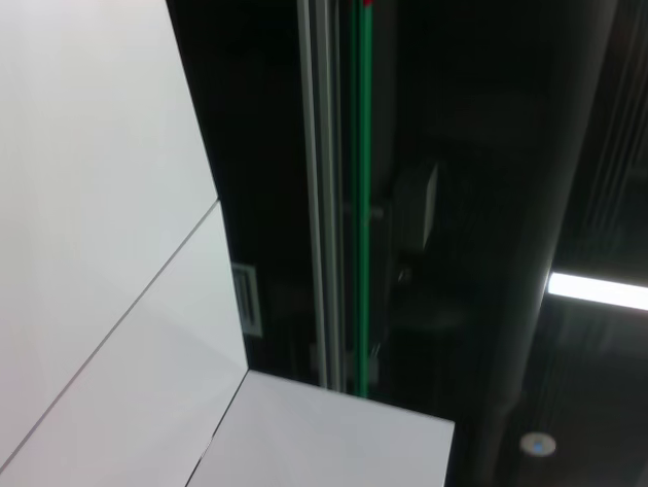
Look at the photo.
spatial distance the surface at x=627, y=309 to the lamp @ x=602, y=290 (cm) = 19
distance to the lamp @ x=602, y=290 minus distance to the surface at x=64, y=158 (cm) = 221
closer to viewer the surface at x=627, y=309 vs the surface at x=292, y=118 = surface at x=292, y=118
